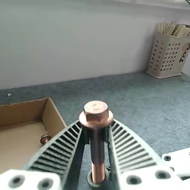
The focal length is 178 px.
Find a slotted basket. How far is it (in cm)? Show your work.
Position in the image: (172, 49)
Opposite edges: (165, 77), (175, 36)
Span in the image = sqrt((175 - 165)**2 + (77 - 36)**2) = 42 px
Physical span ~ 15.4 cm
Depth = focal length * physical span / span in the image = 178 * 15.4 / 42 = 65.3 cm
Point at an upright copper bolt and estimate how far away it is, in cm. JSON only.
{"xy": [98, 158], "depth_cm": 12.8}
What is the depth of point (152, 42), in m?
0.655
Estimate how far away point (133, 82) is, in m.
0.616
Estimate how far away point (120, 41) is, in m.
0.580
